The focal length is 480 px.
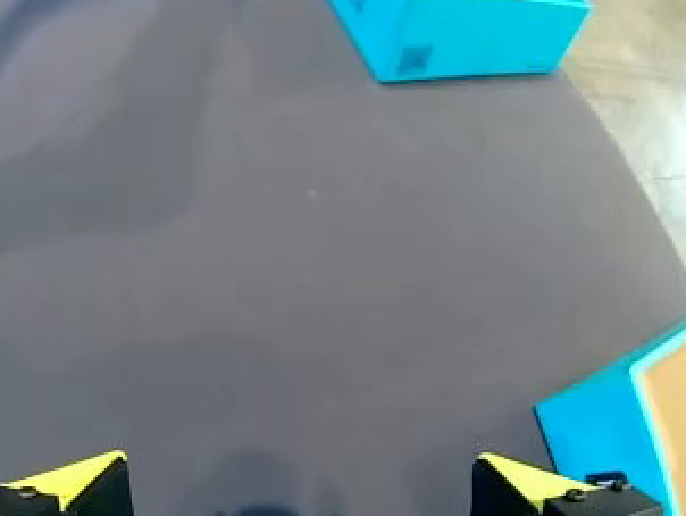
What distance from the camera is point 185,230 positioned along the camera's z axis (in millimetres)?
438

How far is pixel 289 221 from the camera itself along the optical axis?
0.46 metres

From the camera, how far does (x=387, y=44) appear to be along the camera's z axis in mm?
520

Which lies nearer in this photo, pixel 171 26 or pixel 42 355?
pixel 42 355

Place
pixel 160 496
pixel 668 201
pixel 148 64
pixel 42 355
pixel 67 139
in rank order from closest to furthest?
pixel 160 496, pixel 42 355, pixel 67 139, pixel 148 64, pixel 668 201

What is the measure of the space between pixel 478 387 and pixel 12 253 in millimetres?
473

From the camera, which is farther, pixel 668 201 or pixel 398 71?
pixel 668 201

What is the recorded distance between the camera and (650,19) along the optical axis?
8.596 feet

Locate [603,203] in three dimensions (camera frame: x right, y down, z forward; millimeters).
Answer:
(338, -74, 553)

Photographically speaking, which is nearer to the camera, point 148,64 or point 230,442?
point 230,442

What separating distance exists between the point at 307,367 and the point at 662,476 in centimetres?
30.6

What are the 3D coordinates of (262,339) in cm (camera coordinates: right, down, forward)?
(-7.0, 7.1, 40.6)

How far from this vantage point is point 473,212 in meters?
0.50

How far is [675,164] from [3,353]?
2.54 metres

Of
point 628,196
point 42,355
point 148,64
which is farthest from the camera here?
point 628,196

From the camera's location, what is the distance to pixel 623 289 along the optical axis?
0.50 m

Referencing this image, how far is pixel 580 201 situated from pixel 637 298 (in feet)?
0.46

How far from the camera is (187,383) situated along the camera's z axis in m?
0.38

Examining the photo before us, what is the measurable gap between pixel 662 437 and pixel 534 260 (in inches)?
10.12

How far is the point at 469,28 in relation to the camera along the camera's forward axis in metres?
0.52

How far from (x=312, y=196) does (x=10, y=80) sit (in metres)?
0.44

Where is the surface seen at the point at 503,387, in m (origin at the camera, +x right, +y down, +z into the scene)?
(0.153, 0.120, 0.424)

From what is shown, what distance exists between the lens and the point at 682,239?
5.525 feet
